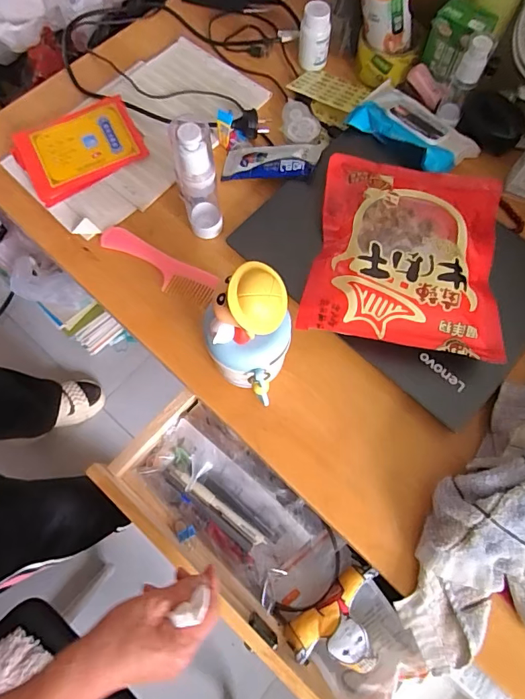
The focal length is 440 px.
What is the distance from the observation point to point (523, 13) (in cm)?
53.3

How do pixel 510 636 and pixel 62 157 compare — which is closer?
pixel 510 636

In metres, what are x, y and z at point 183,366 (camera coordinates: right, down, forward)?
(-0.089, 0.019, 0.497)

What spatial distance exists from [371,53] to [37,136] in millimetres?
465

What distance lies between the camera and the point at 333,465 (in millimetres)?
463

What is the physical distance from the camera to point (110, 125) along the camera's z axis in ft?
1.953

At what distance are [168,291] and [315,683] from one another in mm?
458

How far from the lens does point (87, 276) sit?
0.540 m

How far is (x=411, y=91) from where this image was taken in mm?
609

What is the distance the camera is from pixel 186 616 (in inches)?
14.98

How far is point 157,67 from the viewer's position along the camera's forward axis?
0.643 meters

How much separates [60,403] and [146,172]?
2.557 feet

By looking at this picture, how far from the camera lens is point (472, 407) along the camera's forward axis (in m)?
0.472

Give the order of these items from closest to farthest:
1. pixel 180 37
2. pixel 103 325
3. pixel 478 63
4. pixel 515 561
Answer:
pixel 515 561 → pixel 478 63 → pixel 180 37 → pixel 103 325

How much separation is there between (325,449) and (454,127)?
1.529 feet

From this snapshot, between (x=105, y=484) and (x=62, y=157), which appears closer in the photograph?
(x=105, y=484)

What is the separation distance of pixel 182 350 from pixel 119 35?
0.528 meters

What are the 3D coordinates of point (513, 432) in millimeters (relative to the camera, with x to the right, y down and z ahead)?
(251, 83, 441)

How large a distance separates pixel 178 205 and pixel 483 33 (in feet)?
1.342

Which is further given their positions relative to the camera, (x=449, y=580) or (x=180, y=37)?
(x=180, y=37)

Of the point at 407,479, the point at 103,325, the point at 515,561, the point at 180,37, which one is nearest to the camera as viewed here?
the point at 515,561

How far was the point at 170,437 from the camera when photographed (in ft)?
1.853

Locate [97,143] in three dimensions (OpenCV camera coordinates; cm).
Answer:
(-22.0, -27.4, 58.9)
